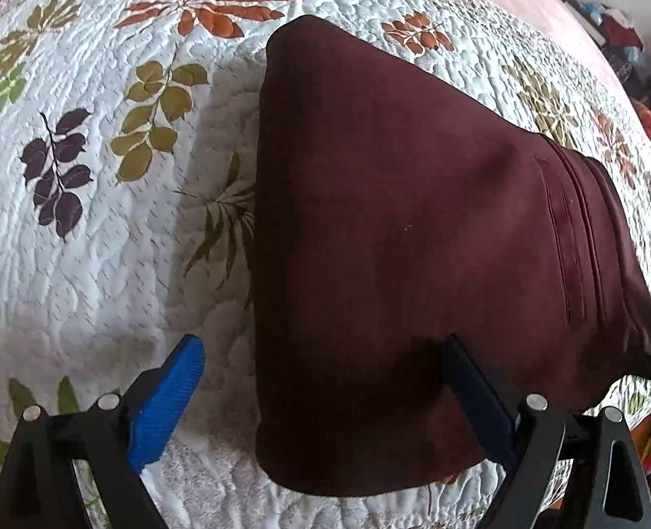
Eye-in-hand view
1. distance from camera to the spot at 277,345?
The spot at 277,345 sits about 0.109 m away.
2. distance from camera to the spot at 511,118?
The spot at 511,118 sits about 0.234 m away.
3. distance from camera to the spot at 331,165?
The spot at 331,165 sits about 0.118 m away.
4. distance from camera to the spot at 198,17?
The spot at 198,17 sits about 0.177 m away.
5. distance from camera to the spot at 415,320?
The spot at 415,320 sits about 0.112 m away.
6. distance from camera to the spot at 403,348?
The spot at 403,348 sits about 0.109 m away.
